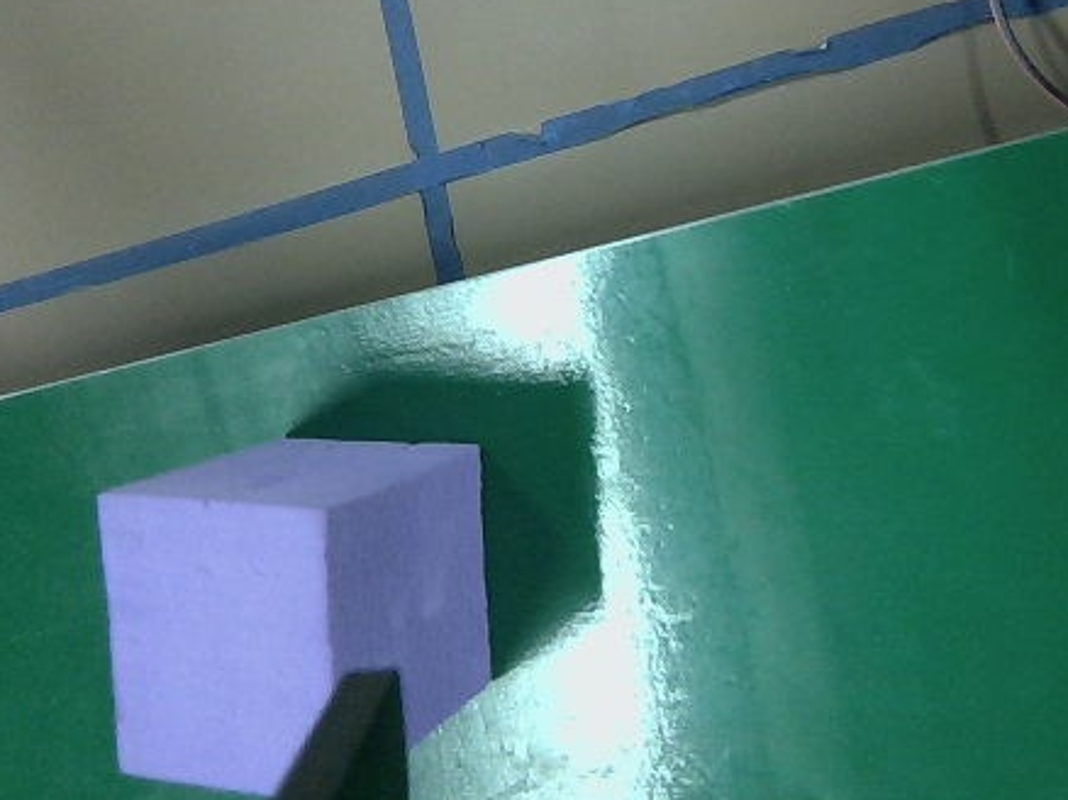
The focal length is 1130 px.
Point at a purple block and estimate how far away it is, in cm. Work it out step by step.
Position in the image: (276, 567)
Edge pixels: (110, 629), (485, 599)
Size in pixels = √((485 − 110)² + (629 − 599)²) = 376 px
Actual size ≈ 8.0 cm
Distance = focal length × actual size ÷ size in pixels = 1130 × 8.0 ÷ 376 = 24.0 cm
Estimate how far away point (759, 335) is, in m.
0.24
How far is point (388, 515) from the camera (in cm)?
23.8
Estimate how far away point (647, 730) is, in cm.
25.7
